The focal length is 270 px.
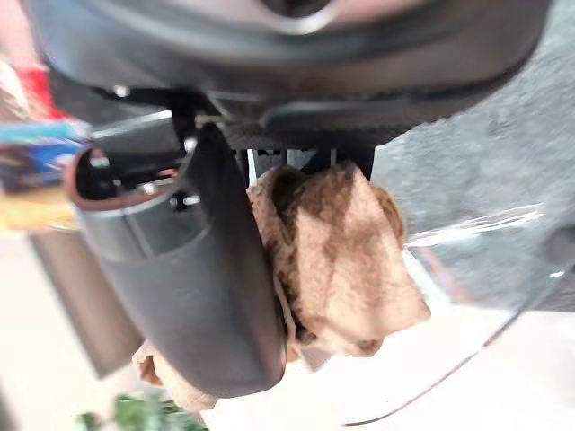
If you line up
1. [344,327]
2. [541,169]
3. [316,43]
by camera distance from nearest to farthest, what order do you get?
[316,43] < [344,327] < [541,169]

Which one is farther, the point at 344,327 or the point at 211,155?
the point at 344,327

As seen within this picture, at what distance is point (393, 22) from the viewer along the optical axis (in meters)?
0.041

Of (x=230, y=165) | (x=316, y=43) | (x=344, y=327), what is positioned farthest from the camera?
(x=344, y=327)

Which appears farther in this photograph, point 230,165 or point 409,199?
point 409,199

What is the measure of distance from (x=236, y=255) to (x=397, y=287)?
0.175ft

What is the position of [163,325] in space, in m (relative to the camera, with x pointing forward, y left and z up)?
(0.067, 0.029, -0.025)

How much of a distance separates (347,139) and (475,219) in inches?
19.61

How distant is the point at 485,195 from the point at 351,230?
0.471m

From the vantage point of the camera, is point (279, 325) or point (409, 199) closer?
point (279, 325)

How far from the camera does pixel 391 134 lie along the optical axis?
0.070m

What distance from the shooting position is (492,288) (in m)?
0.484

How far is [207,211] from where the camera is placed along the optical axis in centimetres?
5.6

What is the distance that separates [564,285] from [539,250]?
6.7 cm

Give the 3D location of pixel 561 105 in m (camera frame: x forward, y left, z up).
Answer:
(0.356, -0.372, 0.157)

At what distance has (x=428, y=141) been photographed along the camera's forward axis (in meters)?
0.473

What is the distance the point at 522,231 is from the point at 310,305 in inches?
19.65

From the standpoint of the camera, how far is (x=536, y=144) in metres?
0.384

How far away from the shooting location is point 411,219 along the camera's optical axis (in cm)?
53.6

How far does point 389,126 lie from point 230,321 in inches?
2.49

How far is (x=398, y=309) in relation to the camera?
0.087m

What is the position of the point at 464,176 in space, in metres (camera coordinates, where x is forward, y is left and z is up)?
(0.454, -0.301, 0.078)

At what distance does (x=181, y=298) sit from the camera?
0.208 feet
